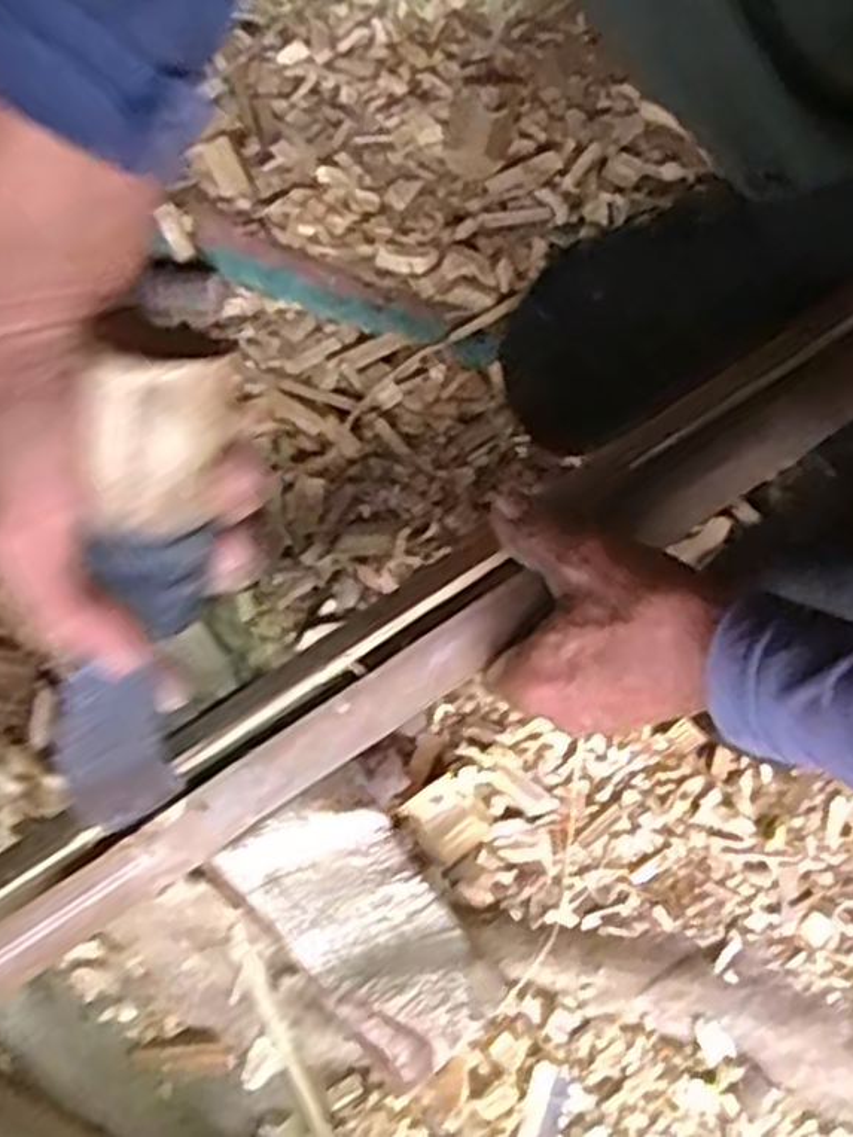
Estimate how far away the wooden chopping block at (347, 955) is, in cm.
51.8
